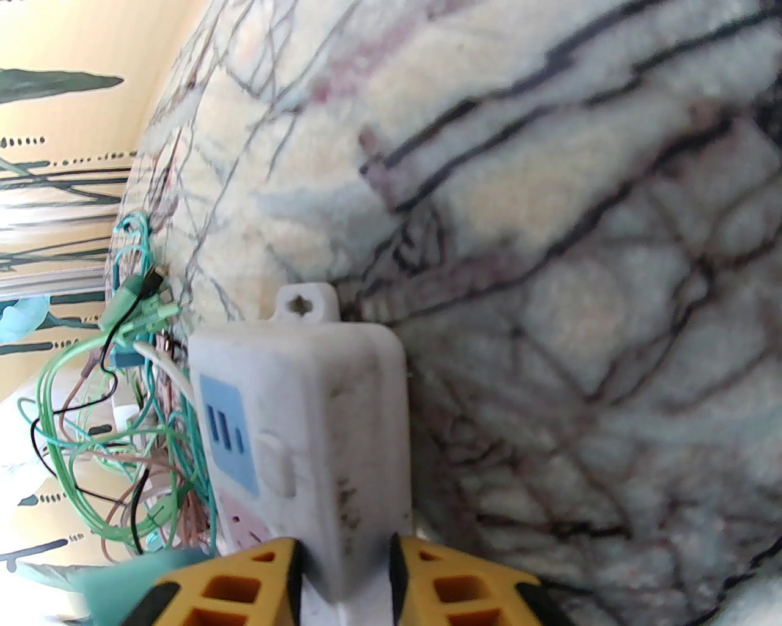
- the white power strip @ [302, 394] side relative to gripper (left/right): Left.
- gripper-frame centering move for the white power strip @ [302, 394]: Left: 12 mm, up: 34 mm.
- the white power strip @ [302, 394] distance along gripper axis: 7 mm.
